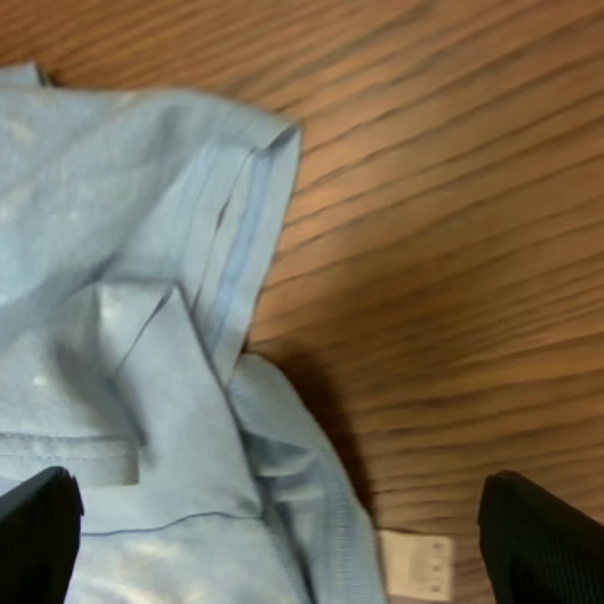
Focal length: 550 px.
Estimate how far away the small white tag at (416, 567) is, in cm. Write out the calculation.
Actual size ~ 2.6 cm
Edge pixels: (383, 567), (453, 567)
Size in the image = 453 - 383 = 70 px
Distance from the camera = focal length * actual size / size in the image = 550 * 2.6 / 70 = 20.4 cm
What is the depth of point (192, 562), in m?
0.202
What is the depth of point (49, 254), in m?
0.179
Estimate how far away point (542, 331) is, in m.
0.185
